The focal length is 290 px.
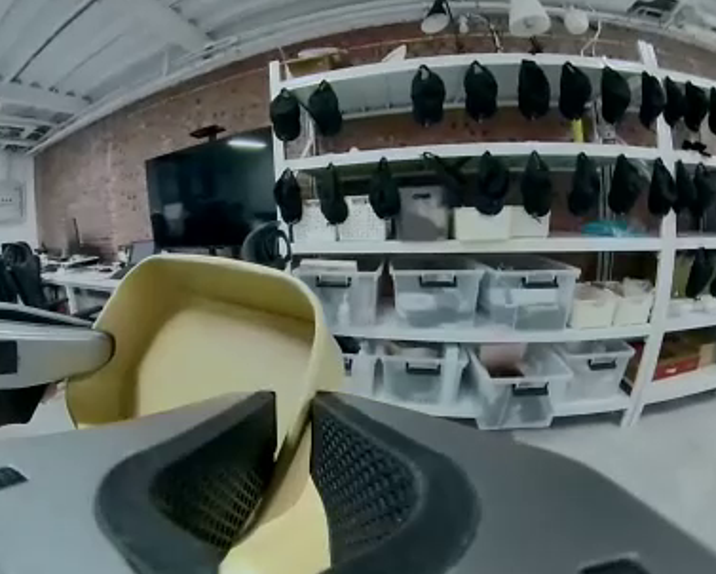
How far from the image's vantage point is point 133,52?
65.89 inches

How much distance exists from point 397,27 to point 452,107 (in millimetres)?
744

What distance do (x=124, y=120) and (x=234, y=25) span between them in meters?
1.624

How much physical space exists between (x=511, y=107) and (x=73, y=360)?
2.245m

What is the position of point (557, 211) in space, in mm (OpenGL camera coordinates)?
(1261, 429, -1658)

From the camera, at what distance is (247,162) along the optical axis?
1568 millimetres

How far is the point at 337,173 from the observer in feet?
4.142

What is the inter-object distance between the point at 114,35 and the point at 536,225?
341.5 cm

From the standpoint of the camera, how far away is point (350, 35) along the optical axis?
1676 millimetres

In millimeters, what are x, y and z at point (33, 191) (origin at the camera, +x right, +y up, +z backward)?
(-5334, 1497, -2733)

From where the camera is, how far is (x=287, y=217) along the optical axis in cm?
137.2

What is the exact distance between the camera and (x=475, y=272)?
4.266 feet

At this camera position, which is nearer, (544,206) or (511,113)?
(544,206)

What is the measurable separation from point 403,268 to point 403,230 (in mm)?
242

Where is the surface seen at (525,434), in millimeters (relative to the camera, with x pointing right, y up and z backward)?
(846, -729, -1334)

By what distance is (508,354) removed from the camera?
4.840ft

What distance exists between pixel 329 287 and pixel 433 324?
21.41 inches

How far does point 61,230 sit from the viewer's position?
2.706 metres

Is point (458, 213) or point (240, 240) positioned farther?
point (240, 240)

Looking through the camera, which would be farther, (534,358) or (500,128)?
(500,128)

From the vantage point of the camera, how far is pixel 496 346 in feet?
4.836

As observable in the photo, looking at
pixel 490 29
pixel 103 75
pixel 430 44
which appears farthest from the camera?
pixel 103 75

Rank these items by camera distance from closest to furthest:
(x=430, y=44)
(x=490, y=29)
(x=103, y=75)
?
(x=490, y=29) < (x=430, y=44) < (x=103, y=75)
